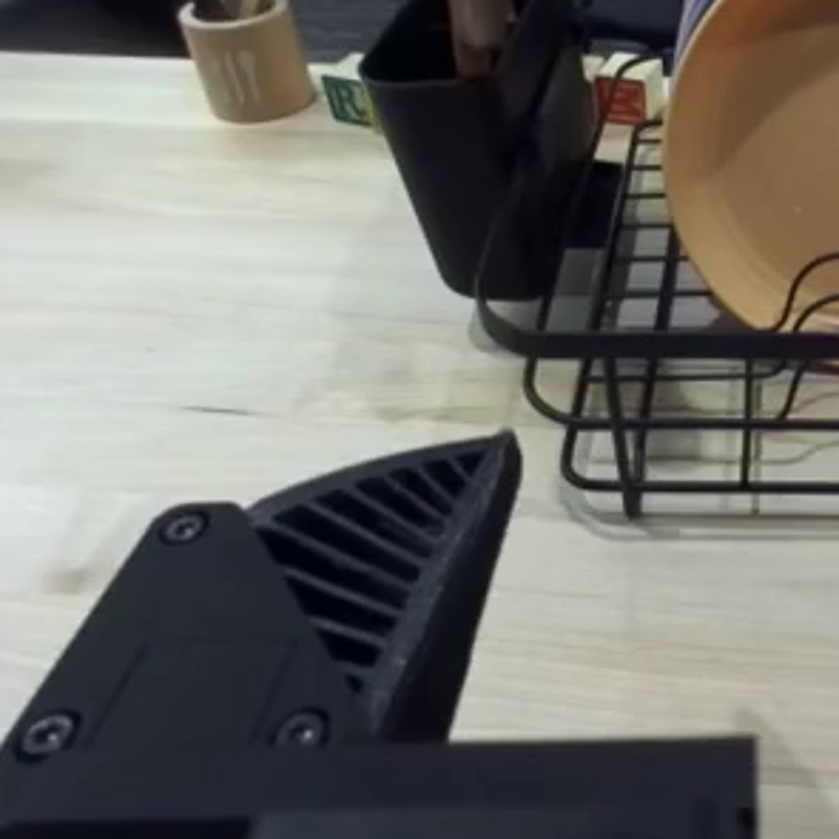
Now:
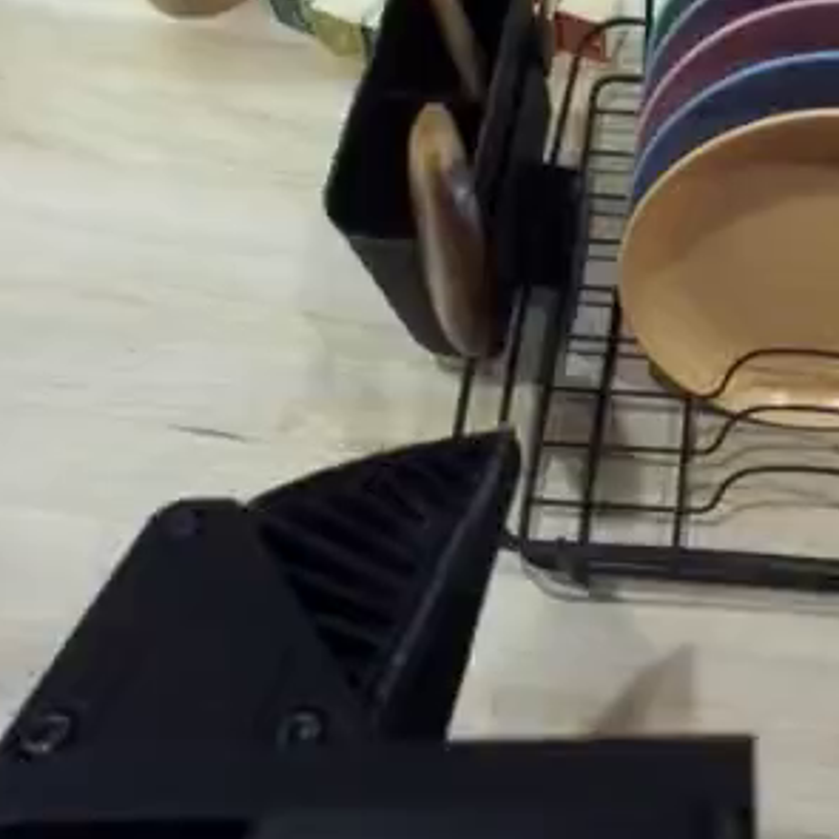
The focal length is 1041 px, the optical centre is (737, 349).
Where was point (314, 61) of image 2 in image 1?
[367, 142]
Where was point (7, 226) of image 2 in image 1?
[42, 266]
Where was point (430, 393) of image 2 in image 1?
[461, 368]
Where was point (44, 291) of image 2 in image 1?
[68, 310]
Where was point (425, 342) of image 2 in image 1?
[459, 279]
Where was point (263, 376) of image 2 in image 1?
[285, 363]
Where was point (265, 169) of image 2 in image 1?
[308, 213]
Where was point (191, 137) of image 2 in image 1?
[238, 197]
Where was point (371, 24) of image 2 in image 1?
hidden
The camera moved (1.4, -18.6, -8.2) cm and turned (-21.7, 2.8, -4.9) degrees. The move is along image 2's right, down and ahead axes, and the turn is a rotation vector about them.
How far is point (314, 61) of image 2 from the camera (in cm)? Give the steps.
Same point in image 1: (367, 142)
Lens distortion: small
Without the rotation = (367, 142) rotated by (21.7, -2.8, 4.9) degrees = (278, -378)
Disparity in y = -378 - 61 = -439 px
Pixels from centre = -378 - 349 = -727 px
Depth = (focal length * move down - pixels from centre * move ahead) / disparity = (1041 * (-18.6) - (-727) * (-8.2)) / (-439) = (-19362.6 - 5961.4) / (-439) = -25324 / (-439) = 57.7 cm
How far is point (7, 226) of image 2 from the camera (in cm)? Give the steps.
Same point in image 1: (42, 266)
Lens distortion: small
Without the rotation = (42, 266) rotated by (21.7, -2.8, 4.9) degrees = (-100, -252)
Disparity in y = -252 - 226 = -478 px
Pixels from centre = -252 - 349 = -601 px
Depth = (focal length * move down - pixels from centre * move ahead) / disparity = (1041 * (-18.6) - (-601) * (-8.2)) / (-478) = (-19362.6 - 4928.2) / (-478) = -24290.8 / (-478) = 50.8 cm
